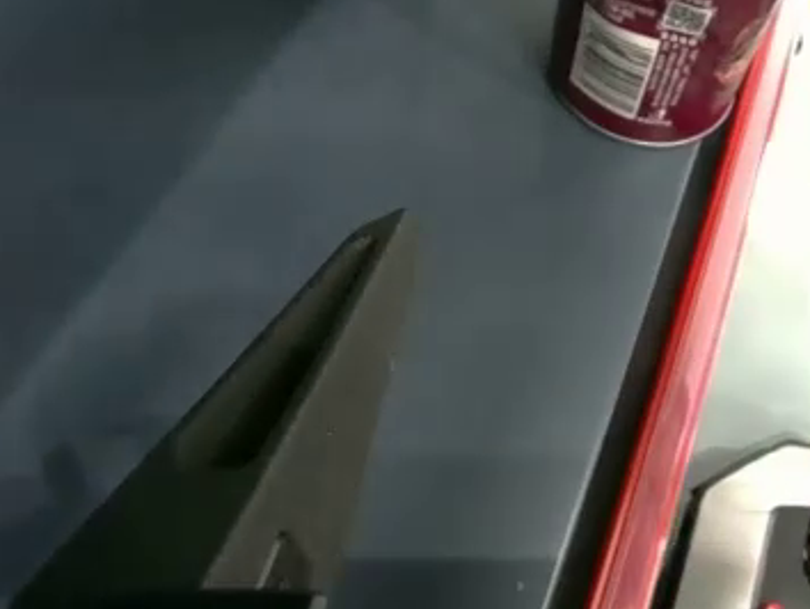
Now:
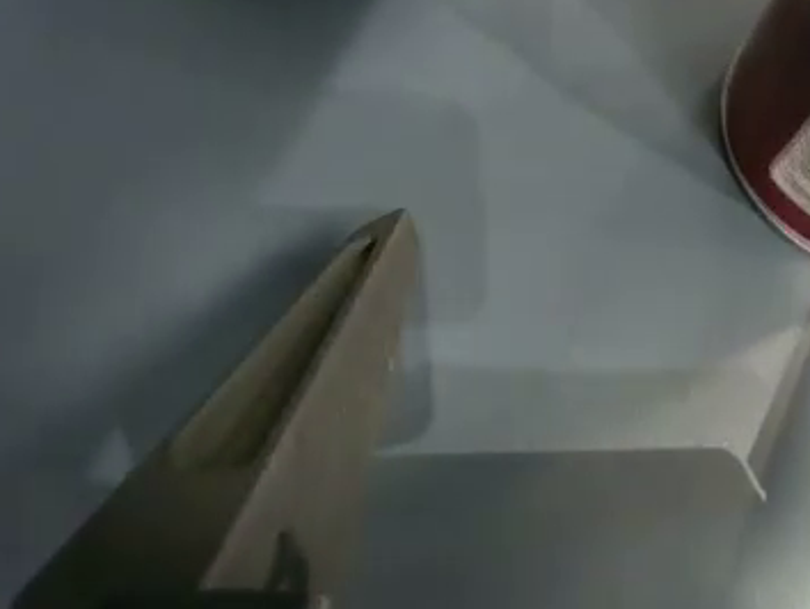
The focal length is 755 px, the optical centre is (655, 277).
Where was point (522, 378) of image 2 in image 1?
[413, 179]
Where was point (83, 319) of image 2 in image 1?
[145, 141]
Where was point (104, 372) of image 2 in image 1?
[157, 167]
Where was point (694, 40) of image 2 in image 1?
[528, 16]
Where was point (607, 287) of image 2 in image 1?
[468, 136]
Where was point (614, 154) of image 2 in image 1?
[475, 71]
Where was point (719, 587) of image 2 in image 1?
[532, 287]
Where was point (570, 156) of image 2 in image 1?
[448, 72]
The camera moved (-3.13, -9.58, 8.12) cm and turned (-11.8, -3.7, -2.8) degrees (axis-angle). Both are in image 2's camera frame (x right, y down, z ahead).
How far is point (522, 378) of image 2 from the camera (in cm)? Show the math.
In image 1: (413, 179)
Lens distortion: small
Corrected for the turn = (413, 179) rotated by (11.8, 3.7, 2.8) degrees = (464, 6)
Disparity in y = 6 - 378 = -372 px
Pixels from centre = 6 - 277 = -271 px
Depth = (focal length * move down - pixels from centre * move ahead) / disparity = (755 * (-9.58) - (-271) * 8.12) / (-372) = (-7232.9 - (-2200.52)) / (-372) = -5032.38 / (-372) = 13.5 cm
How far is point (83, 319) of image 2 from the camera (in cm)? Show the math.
In image 1: (145, 141)
Lens distortion: small
Corrected for the turn = (145, 141) rotated by (11.8, 3.7, 2.8) degrees = (195, -44)
Disparity in y = -44 - 319 = -363 px
Pixels from centre = -44 - 277 = -321 px
Depth = (focal length * move down - pixels from centre * move ahead) / disparity = (755 * (-9.58) - (-321) * 8.12) / (-363) = (-7232.9 - (-2606.52)) / (-363) = -4626.38 / (-363) = 12.7 cm
